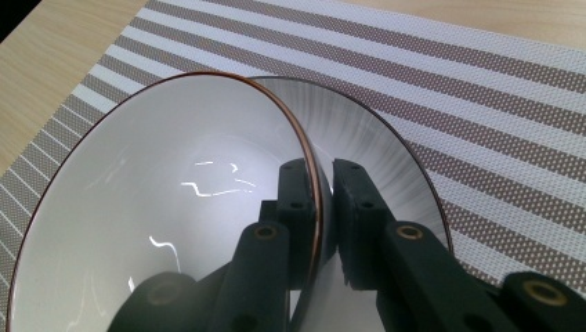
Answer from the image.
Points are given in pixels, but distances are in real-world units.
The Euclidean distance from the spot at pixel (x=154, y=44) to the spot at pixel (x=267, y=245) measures 25 centimetres.
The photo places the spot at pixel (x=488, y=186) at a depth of 14 centimetres.
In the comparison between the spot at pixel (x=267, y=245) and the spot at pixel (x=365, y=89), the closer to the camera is the spot at pixel (x=267, y=245).
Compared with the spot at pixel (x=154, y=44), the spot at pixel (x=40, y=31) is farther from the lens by 6 centimetres.
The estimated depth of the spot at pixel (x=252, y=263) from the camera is 6 centimetres.
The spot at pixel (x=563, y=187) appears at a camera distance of 13 centimetres.
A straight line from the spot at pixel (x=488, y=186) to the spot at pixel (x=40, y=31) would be 42 centimetres long.
